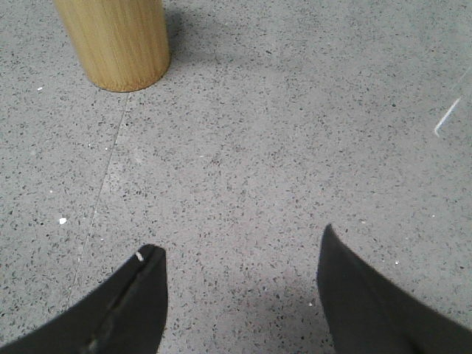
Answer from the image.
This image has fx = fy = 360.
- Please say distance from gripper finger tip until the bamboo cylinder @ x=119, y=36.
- About 0.224 metres.
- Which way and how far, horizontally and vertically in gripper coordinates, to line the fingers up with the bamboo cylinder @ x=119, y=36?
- Left: 0.091 metres, up: 0.067 metres.
